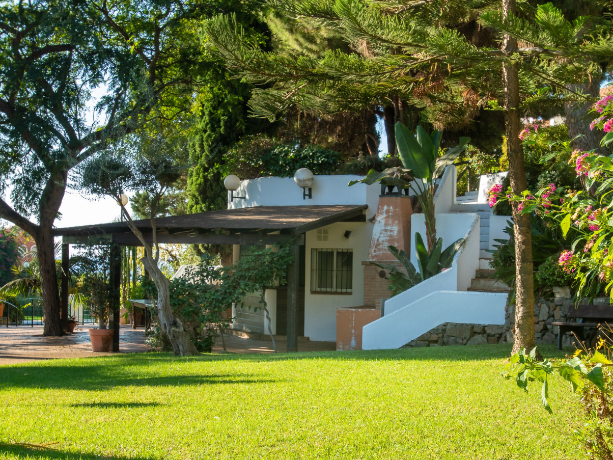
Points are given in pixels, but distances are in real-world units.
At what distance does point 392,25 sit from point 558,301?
252 inches

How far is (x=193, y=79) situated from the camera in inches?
855

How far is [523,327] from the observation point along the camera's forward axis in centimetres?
888

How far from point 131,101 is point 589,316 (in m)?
13.9

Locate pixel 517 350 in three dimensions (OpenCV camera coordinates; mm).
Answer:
(2722, 1550, 9033)

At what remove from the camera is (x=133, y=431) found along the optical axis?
618 centimetres

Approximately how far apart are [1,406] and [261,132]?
16.3 meters

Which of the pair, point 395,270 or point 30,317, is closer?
point 395,270

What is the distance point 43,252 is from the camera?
2036 cm

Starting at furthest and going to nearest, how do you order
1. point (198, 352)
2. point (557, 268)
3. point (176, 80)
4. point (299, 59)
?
point (176, 80)
point (198, 352)
point (557, 268)
point (299, 59)

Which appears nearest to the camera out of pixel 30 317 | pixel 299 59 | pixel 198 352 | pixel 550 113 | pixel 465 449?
pixel 465 449

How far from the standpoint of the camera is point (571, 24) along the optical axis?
8.31m

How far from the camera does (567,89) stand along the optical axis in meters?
9.21

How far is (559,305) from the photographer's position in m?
12.2

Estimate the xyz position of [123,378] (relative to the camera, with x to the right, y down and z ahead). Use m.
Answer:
(-2.54, 2.07, 9.91)

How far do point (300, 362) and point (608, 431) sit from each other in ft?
25.0

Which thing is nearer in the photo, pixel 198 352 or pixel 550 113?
pixel 198 352

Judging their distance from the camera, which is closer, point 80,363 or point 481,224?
point 80,363

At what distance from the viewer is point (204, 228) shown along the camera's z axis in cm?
1558

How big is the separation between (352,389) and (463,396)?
135cm

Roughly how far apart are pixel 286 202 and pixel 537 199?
15.1m

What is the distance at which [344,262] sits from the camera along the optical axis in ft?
61.3

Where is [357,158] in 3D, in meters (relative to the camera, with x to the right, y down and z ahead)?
(1.54, -2.13, 21.41)
